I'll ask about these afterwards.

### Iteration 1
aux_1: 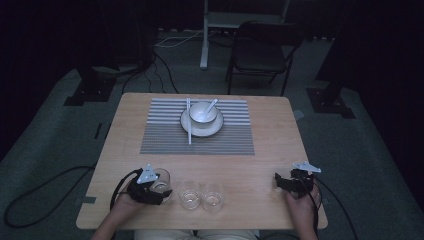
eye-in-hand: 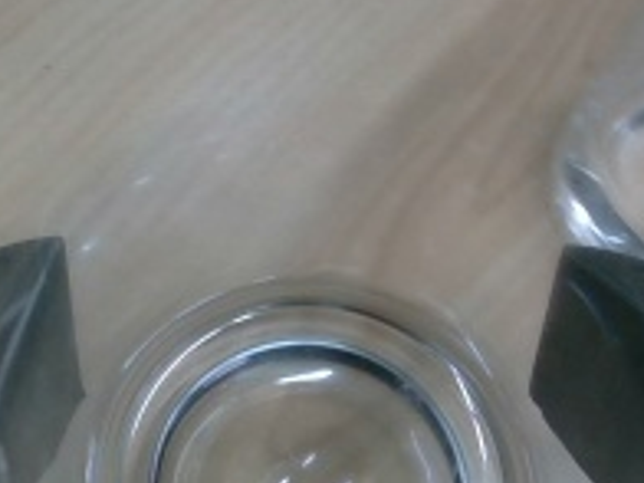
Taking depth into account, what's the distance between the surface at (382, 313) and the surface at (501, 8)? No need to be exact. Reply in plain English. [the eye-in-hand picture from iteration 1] It's about 10 cm.

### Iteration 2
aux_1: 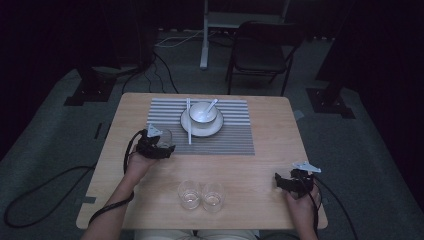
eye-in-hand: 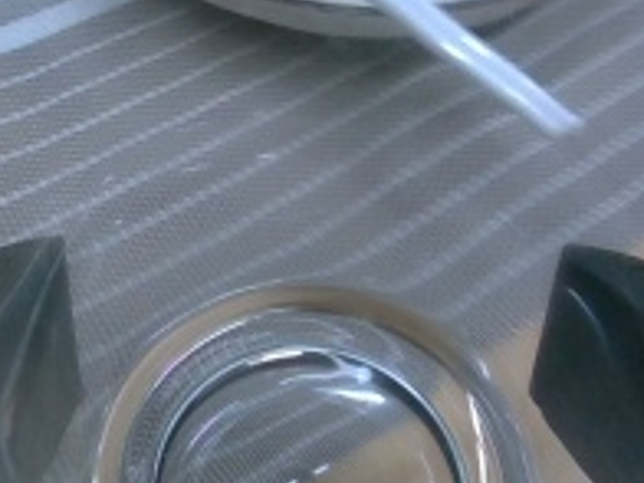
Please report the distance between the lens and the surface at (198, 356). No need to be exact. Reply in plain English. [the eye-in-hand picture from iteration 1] Close to 11 cm.
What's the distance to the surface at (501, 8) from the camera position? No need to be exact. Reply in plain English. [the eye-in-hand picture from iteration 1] The camera is 18 cm from the surface at (501, 8).
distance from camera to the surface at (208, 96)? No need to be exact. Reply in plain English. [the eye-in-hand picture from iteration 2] Looks like 21 cm.
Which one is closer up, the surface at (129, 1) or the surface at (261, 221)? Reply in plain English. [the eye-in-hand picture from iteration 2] That's the surface at (261, 221).
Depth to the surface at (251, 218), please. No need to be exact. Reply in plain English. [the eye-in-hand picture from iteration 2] Close to 19 cm.
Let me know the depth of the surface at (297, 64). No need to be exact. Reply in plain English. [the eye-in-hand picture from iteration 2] I'd estimate 22 cm.
